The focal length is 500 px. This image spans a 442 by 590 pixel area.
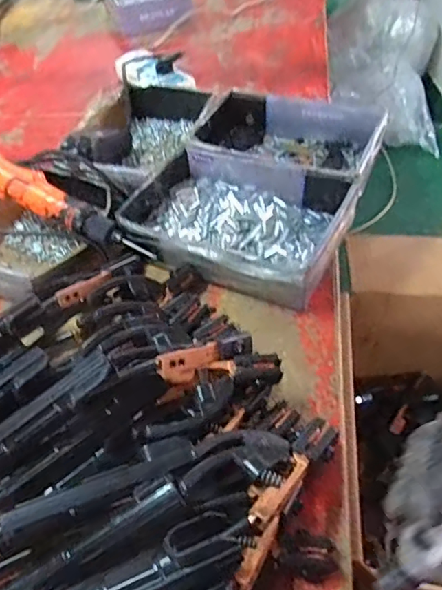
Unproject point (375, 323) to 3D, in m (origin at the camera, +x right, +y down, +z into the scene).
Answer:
(0.214, 0.041, 0.715)

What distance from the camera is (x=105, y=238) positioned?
0.59 metres

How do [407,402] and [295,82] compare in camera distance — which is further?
[295,82]

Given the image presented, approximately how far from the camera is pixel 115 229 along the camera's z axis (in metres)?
0.59

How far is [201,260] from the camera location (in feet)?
1.88

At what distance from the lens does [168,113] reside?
86.3 centimetres

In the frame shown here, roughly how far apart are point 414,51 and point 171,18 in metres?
1.44

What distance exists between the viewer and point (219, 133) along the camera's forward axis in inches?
33.68

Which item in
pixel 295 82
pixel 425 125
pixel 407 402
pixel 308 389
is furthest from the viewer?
pixel 425 125

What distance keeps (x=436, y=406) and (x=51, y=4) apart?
1.40m

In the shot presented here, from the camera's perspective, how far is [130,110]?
32.89 inches

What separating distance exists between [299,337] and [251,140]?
15.32 inches

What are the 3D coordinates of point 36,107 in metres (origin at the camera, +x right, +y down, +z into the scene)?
(-0.365, -0.370, 0.963)

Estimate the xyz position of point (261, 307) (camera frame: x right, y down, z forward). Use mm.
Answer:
(45, 14, 570)

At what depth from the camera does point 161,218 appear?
0.65 m

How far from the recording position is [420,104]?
7.318ft

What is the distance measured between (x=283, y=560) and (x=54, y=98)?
93.5cm

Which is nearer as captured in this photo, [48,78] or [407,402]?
[407,402]

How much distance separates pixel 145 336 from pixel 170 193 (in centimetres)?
27.3

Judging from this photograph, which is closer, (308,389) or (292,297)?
(308,389)

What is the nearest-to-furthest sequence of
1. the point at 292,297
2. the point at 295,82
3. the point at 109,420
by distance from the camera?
the point at 109,420
the point at 292,297
the point at 295,82

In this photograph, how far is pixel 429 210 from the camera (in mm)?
1956

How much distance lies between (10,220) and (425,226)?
1.70m
